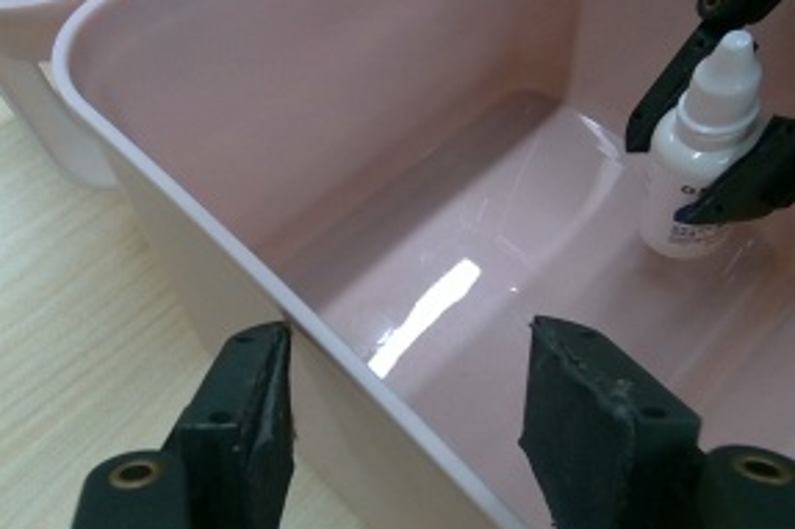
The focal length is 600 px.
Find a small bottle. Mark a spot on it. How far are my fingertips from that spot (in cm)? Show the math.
Where the fingertips would meet: at (417, 359), depth ≈ 11.2 cm
Small bottle: at (707, 131), depth ≈ 16.5 cm
Ahead = object depth − fingertip depth = 16.5 − 11.2 = 5.3 cm
Right of the fingertips ≈ 8.6 cm
Down from the fingertips ≈ -6.0 cm
Straight-line distance = √(ahead² + right² + down²) = √(5.3² + 8.6² + (-6.0)²) = 11.7 cm
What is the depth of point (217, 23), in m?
0.155
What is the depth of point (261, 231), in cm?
22.0
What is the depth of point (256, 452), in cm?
7.2
